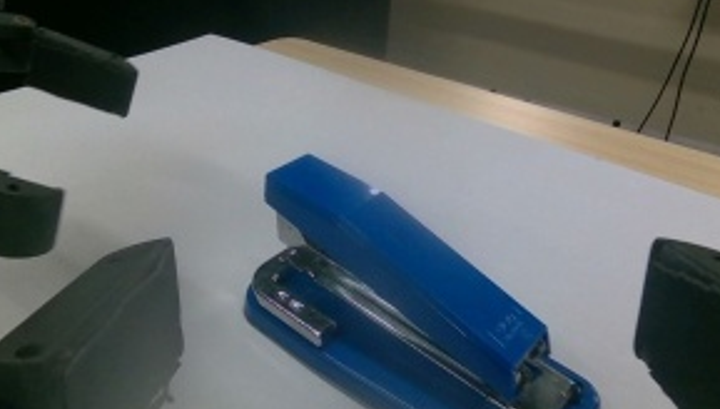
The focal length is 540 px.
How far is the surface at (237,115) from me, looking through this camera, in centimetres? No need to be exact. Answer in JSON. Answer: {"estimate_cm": 38}
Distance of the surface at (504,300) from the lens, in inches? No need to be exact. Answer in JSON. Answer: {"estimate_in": 7}
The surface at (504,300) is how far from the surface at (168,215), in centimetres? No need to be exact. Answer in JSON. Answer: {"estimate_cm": 18}
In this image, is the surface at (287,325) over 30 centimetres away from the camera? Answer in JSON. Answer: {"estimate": false}
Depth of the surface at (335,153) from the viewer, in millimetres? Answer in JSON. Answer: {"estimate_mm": 335}
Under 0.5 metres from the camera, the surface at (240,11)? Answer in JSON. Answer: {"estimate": false}
